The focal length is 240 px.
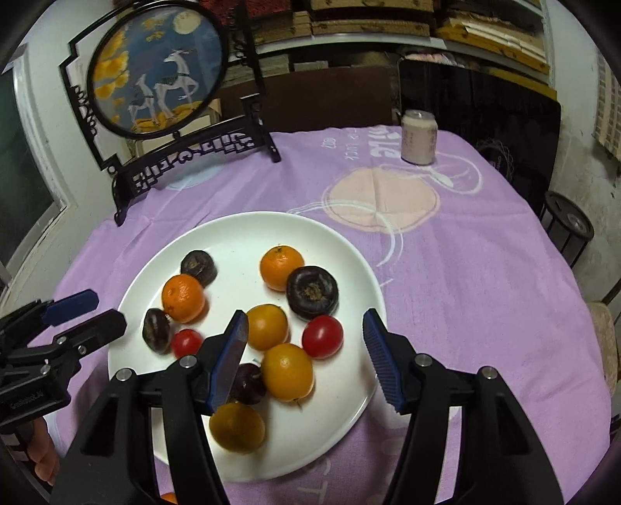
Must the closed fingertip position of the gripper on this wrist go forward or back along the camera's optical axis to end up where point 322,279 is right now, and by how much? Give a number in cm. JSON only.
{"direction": "forward", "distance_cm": 5.6}

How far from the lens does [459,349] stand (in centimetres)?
15.3

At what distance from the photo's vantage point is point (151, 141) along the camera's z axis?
105.9 cm

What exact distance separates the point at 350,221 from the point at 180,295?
7.96 inches

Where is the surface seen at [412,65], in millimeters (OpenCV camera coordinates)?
(424, -761, 667)

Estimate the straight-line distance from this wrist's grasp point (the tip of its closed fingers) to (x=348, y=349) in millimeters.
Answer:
56

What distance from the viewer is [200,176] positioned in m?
0.463

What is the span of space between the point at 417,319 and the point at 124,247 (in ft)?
1.363

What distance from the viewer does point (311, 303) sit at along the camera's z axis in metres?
0.177

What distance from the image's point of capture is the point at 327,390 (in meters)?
0.147

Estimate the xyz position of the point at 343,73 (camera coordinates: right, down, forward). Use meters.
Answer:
(0.158, -0.787, 0.818)

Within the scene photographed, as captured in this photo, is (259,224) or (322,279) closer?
(322,279)

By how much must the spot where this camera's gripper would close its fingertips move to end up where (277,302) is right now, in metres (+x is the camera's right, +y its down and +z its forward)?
(-0.028, 0.007, 0.080)

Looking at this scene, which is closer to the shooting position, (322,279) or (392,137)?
(322,279)

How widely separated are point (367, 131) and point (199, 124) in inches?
36.45

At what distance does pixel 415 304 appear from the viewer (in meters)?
0.191

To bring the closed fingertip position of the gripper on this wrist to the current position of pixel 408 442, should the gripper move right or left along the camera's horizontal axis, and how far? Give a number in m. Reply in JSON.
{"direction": "right", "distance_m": 0.025}

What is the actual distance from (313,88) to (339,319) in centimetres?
105.8

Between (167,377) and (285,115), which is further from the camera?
(285,115)

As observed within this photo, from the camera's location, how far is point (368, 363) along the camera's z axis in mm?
140

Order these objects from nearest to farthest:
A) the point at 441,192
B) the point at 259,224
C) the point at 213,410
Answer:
the point at 213,410, the point at 259,224, the point at 441,192

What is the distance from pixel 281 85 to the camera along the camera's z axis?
88.8 centimetres

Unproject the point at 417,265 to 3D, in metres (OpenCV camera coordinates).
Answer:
(0.108, 0.011, 0.218)

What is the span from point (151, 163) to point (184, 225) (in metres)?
0.235

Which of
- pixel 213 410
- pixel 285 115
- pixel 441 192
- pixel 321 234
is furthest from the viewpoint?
pixel 285 115

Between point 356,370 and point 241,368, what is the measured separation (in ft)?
0.258

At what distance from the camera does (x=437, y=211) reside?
267 millimetres
